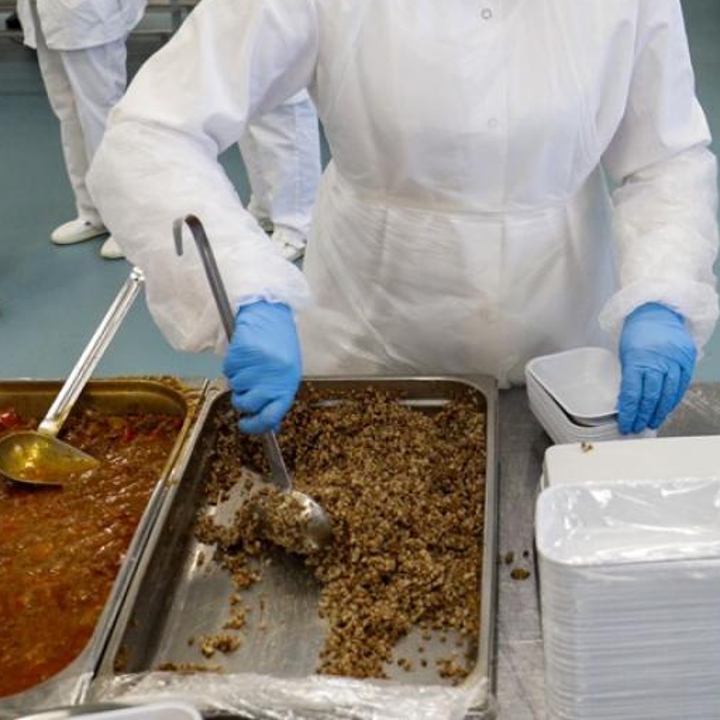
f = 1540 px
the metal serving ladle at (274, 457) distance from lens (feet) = 4.7
